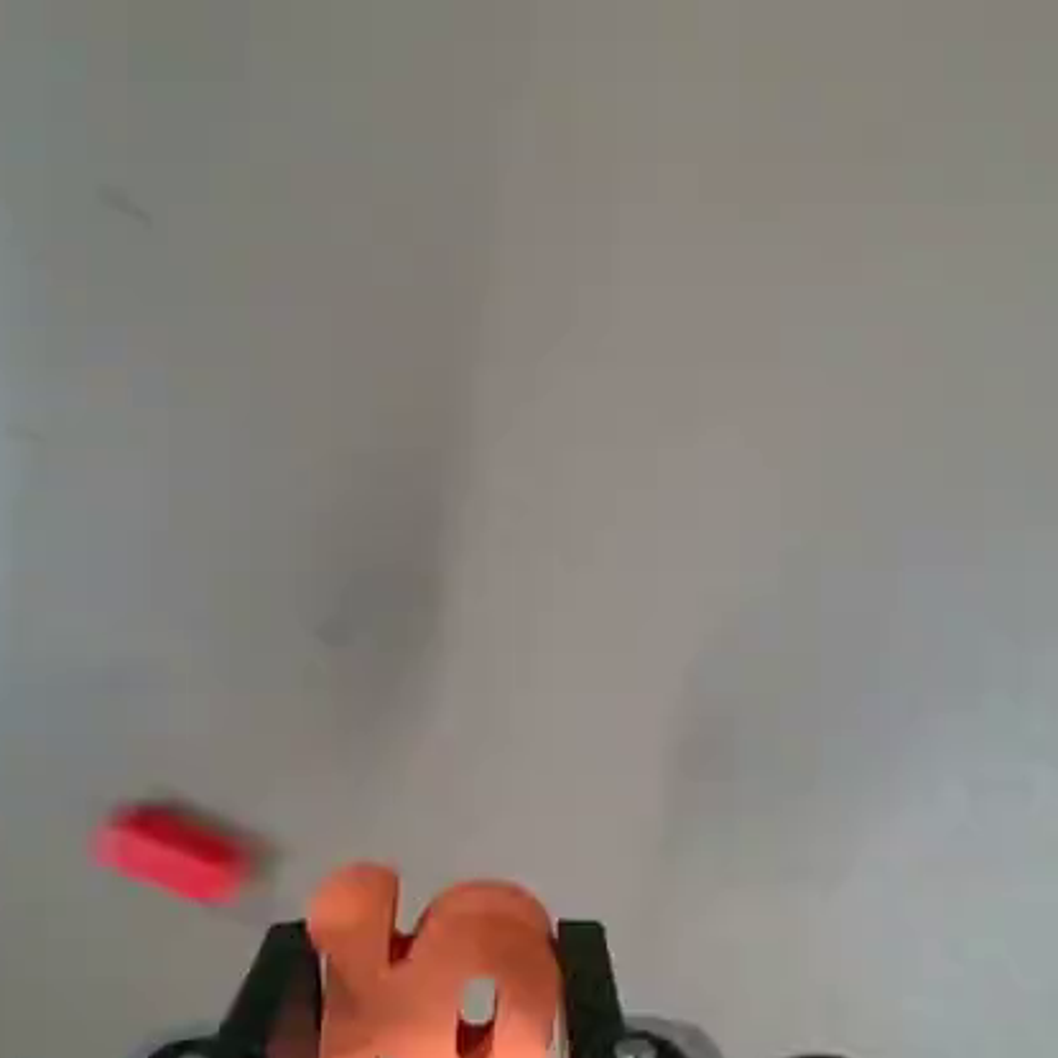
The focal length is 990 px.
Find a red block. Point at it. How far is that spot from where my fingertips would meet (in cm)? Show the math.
Where the fingertips would meet: at (443, 962), depth ≈ 15.6 cm
Red block: at (151, 842), depth ≈ 23.5 cm
Forward = object depth - fingertip depth = 23.5 - 15.6 = 7.9 cm
Right of the fingertips ≈ -7.4 cm
Down from the fingertips ≈ -0.1 cm
Total distance = sqrt(forward^2 + right^2 + down^2) = sqrt(7.9^2 + (-7.4)^2 + (-0.1)^2) = 10.8 cm
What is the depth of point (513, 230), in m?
0.205
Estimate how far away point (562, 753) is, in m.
0.228
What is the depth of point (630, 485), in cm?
21.3
